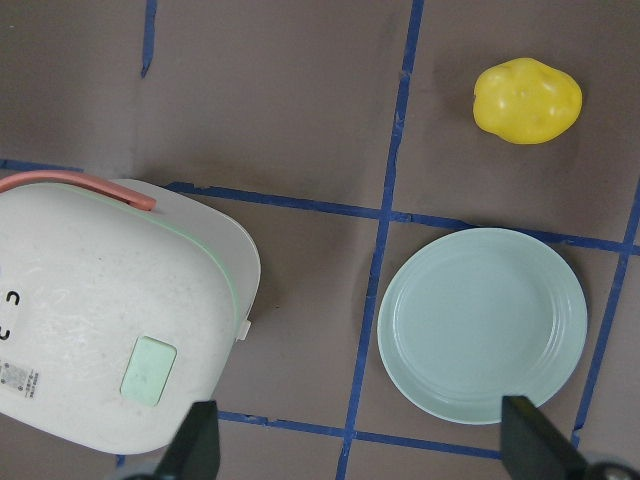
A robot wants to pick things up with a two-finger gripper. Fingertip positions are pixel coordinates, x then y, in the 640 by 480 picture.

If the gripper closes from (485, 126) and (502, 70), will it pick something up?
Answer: No

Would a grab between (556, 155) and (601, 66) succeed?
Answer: No

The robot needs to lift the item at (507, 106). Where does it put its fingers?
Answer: [[497, 151], [541, 55]]

